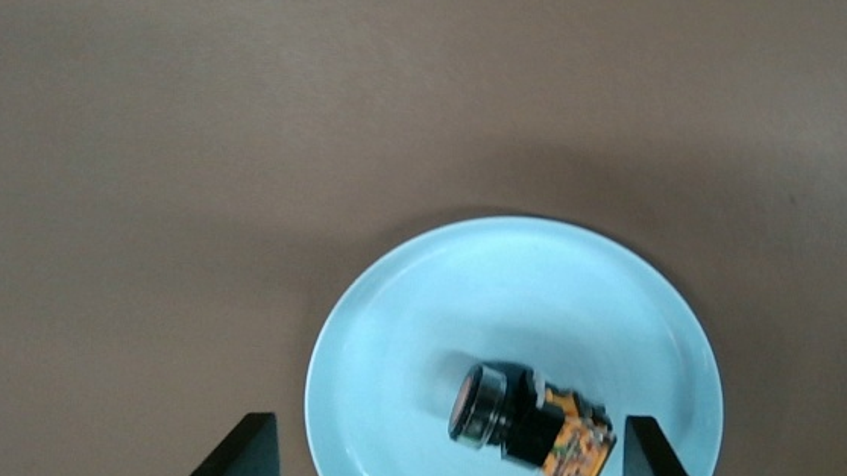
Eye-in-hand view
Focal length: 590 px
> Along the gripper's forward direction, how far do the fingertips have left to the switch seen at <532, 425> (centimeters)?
about 8.2 centimeters
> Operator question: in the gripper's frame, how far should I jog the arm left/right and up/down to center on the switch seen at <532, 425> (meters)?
right by 0.029 meters, then down by 0.030 meters
